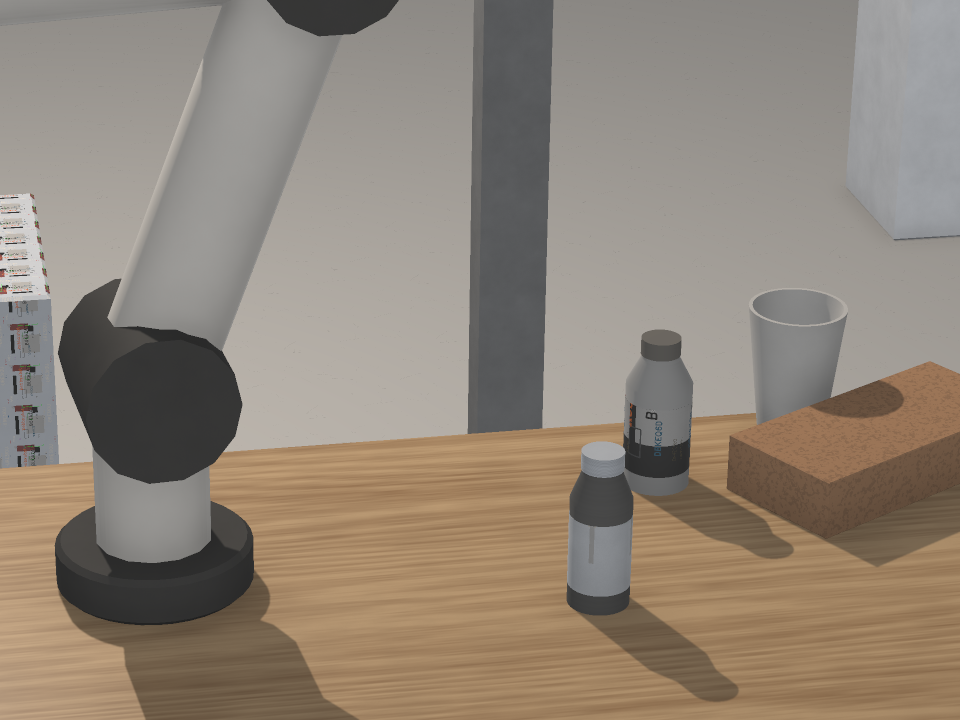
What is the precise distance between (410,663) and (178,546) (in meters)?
0.185

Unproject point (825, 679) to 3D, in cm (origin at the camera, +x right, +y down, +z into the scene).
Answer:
(23.0, 21.3, 189.2)

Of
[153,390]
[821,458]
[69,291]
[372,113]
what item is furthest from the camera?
[372,113]

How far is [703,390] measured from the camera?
4.184m

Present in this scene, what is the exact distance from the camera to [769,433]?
6.995 feet

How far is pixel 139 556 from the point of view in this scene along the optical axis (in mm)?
1953

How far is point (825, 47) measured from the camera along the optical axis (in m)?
5.706

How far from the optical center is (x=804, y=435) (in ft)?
6.988

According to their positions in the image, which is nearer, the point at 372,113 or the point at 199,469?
the point at 199,469

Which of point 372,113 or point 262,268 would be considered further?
point 372,113

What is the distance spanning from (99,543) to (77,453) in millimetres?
2009

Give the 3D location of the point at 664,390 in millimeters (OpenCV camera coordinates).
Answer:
(137, 23, 2103)

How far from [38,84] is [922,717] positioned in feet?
12.541

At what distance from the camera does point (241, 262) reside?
6.198ft

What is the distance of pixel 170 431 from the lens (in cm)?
189.8

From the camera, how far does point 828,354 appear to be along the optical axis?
2.201 meters

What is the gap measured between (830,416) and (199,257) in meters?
0.546

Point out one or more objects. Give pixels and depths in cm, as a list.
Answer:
- box [854, 452]: 210.4 cm
- bottle [658, 417]: 211.0 cm
